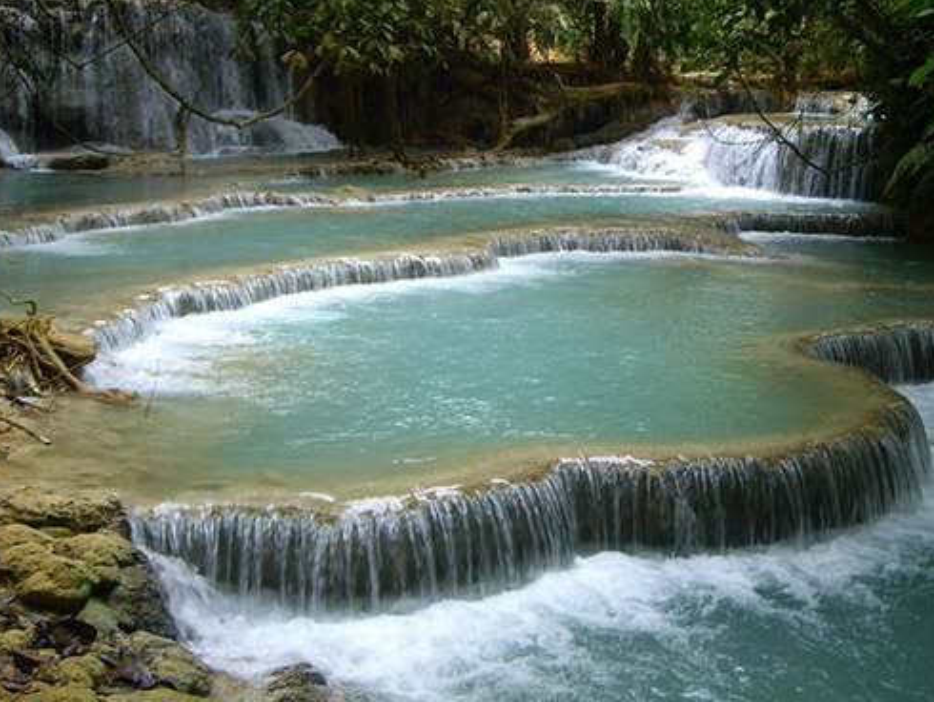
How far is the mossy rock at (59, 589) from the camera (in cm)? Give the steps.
Edge pixels: (17, 585), (93, 585)
Physical size ~ 31.4 cm
Size in the image = 93 - 17 = 76 px
Focal length ~ 1130 px
Depth = focal length * physical size / size in the image = 1130 * 31.4 / 76 = 466.9 cm
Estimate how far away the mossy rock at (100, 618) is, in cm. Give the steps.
Edge pixels: (87, 601), (118, 630)
Physical size ~ 17.7 cm
Size in the image = sqrt((118 - 87)**2 + (630 - 601)**2) = 42 px
Depth = focal length * physical size / size in the image = 1130 * 17.7 / 42 = 476.2 cm
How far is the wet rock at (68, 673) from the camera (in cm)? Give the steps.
Edge pixels: (39, 667), (108, 674)
Physical size ~ 25.3 cm
Size in the image = sqrt((108 - 39)**2 + (674 - 667)**2) = 69 px
Depth = focal length * physical size / size in the image = 1130 * 25.3 / 69 = 414.3 cm
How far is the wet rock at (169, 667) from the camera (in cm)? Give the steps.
Edge pixels: (128, 643), (210, 673)
Physical size ~ 35.4 cm
Size in the image = sqrt((210 - 128)**2 + (673 - 643)**2) = 87 px
Depth = focal length * physical size / size in the image = 1130 * 35.4 / 87 = 459.8 cm
